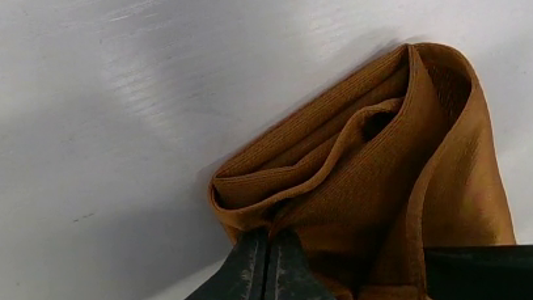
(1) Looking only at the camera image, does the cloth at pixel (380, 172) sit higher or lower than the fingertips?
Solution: higher
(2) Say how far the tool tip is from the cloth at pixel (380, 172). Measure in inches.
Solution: 1.4 in
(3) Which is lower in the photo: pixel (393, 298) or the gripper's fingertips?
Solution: pixel (393, 298)
